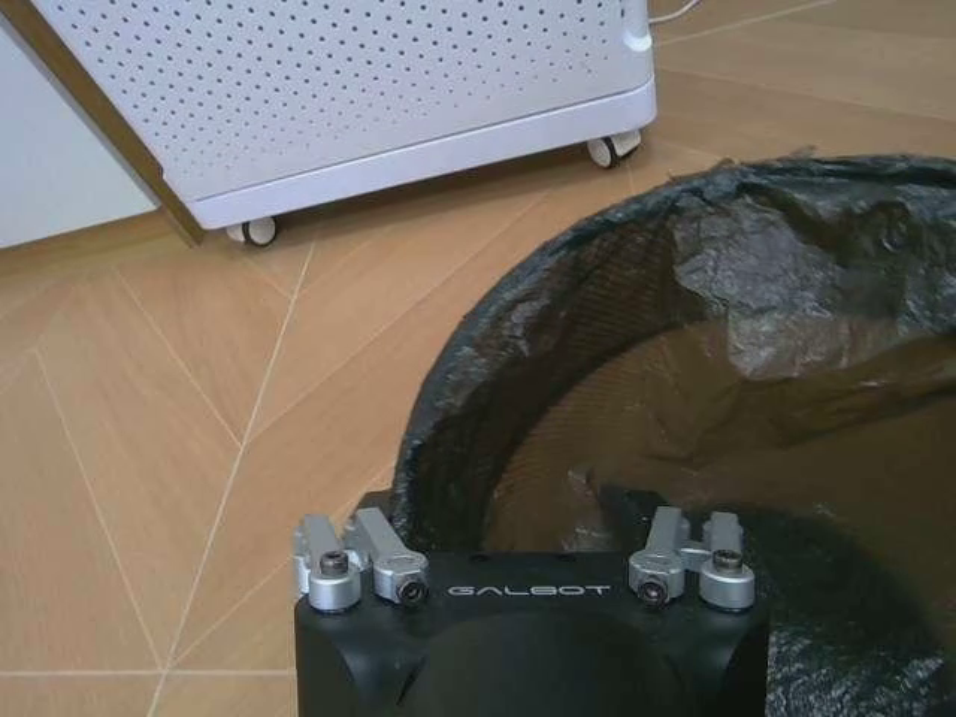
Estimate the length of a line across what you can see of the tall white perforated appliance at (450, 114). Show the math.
Actual size ≈ 55.6 cm
Edges: (123, 114), (653, 114)
Size in pixels = 653 - 123 = 530 px
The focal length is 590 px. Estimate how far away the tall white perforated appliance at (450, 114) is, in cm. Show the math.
Distance from the camera = focal length * actual size / size in pixels = 590 * 55.6 / 530 = 61.9 cm
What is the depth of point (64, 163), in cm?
71.6
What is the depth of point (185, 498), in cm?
54.7
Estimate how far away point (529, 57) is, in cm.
55.5
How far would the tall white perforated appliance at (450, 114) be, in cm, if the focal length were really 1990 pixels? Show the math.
Distance from the camera = focal length * actual size / size in pixels = 1990 * 55.6 / 530 = 208.8 cm
